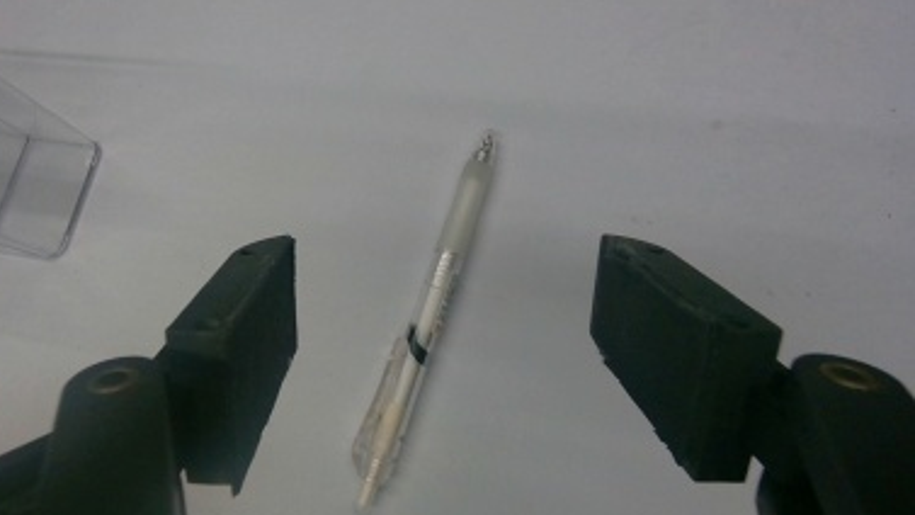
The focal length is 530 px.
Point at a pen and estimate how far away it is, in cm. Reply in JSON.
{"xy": [428, 319], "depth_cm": 19.1}
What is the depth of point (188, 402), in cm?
6.8
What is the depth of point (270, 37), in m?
0.251
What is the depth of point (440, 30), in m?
0.235
